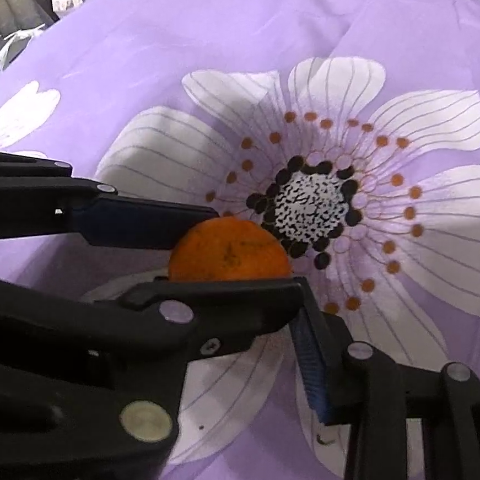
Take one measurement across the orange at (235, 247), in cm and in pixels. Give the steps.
Physical span ≈ 3.5 cm
Edge pixels: (172, 250), (281, 246)
Span in pixels = sqrt((281 - 172)^2 + (250 - 246)^2) = 109 px
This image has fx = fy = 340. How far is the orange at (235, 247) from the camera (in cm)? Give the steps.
Depth = focal length * physical span / span in pixels = 340 * 3.5 / 109 = 10.9 cm
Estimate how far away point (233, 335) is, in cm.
7.2
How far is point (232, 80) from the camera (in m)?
0.20
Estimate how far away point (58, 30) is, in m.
0.35
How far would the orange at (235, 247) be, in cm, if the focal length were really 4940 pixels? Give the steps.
Depth = focal length * physical span / span in pixels = 4940 * 3.5 / 109 = 158.6 cm
